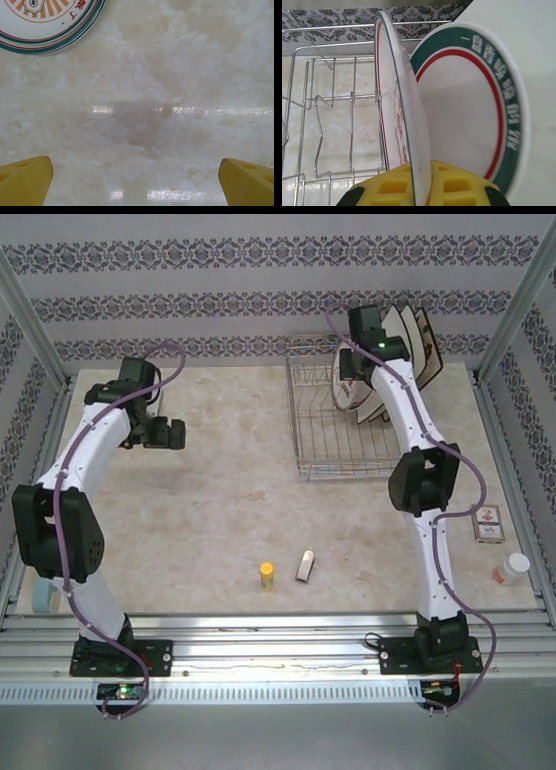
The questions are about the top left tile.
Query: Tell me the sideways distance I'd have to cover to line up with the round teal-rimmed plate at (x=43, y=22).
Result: left: 0.121m
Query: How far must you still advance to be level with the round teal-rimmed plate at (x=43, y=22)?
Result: about 0.173m
